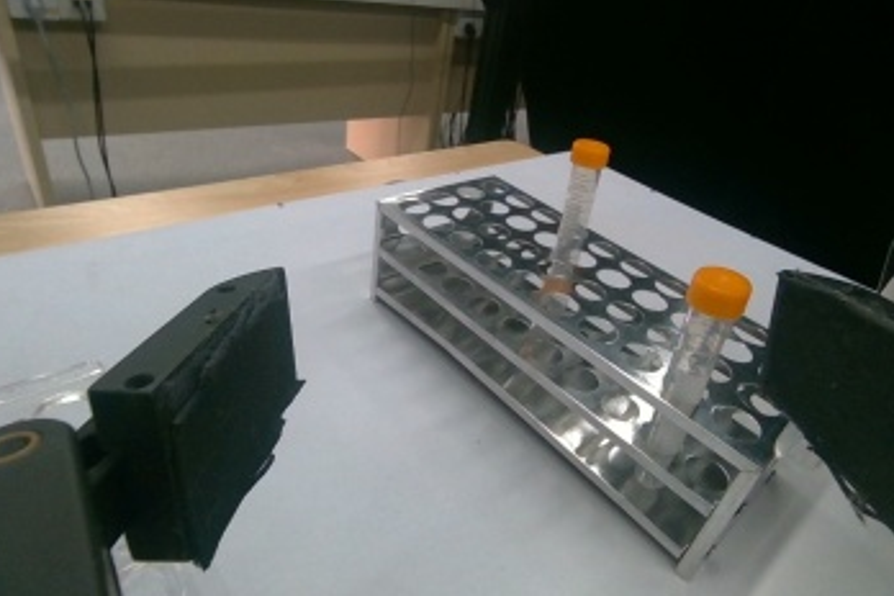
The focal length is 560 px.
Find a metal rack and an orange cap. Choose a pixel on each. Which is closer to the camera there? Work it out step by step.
Metal rack: at (576, 378), depth ≈ 26.9 cm
Orange cap: at (718, 294), depth ≈ 19.8 cm
Comparison: 19.8 < 26.9
Closer: orange cap
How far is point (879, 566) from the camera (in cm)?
25.9
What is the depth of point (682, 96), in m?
1.20
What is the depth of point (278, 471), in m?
0.25
